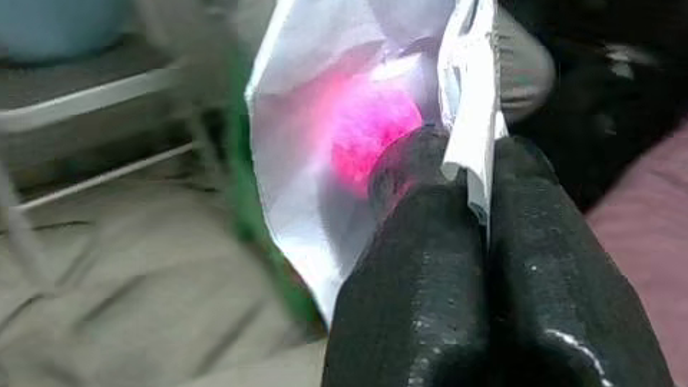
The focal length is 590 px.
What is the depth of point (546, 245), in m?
0.064
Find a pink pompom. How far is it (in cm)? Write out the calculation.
Position in the image: (374, 115)
Edge pixels: (334, 171), (399, 89)
Apparent size = sqrt((399 - 334)**2 + (171 - 89)**2) = 105 px
Actual size ~ 2.2 cm
Depth = focal length * actual size / apparent size = 590 * 2.2 / 105 = 12.4 cm
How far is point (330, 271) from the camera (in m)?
0.114
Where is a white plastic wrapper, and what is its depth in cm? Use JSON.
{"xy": [387, 7], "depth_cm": 12.2}
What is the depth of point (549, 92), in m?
0.936
